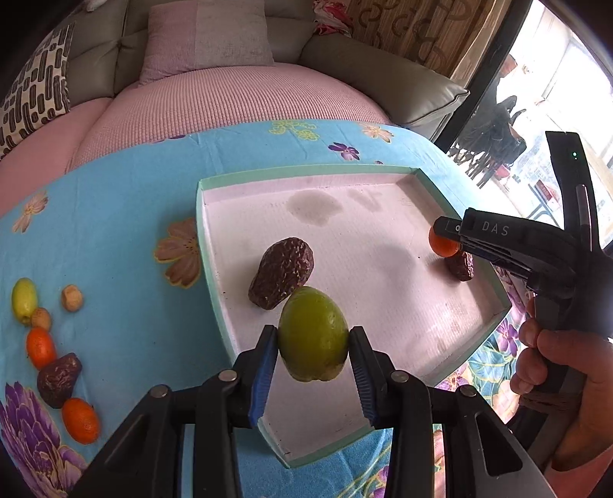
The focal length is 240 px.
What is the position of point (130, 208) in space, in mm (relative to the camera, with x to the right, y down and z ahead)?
(-190, -65, 187)

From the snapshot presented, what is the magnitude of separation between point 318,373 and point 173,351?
4.29 inches

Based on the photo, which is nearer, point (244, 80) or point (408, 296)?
point (408, 296)

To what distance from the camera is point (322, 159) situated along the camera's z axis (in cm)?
29.0

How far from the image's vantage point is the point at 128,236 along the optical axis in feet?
0.570

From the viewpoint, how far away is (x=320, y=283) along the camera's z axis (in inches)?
7.66

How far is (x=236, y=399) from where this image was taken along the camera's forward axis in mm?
67

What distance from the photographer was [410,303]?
207mm

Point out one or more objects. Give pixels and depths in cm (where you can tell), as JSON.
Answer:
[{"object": "yellow-green fruit", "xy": [25, 301]}, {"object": "dark wrinkled fruit", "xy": [282, 278], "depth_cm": 16.0}, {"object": "turquoise floral cloth", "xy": [115, 238], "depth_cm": 16.8}]

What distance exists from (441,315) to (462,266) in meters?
0.063

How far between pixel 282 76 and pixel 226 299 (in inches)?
23.29

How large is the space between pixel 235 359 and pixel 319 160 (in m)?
0.261

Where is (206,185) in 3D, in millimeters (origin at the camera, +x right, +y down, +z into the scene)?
(-95, -77, 190)

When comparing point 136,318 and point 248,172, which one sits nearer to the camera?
point 136,318

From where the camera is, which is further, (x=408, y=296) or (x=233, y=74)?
(x=233, y=74)

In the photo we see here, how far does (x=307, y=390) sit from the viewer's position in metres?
0.150

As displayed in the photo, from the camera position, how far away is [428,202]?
0.295m

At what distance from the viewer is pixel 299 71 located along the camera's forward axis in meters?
0.518
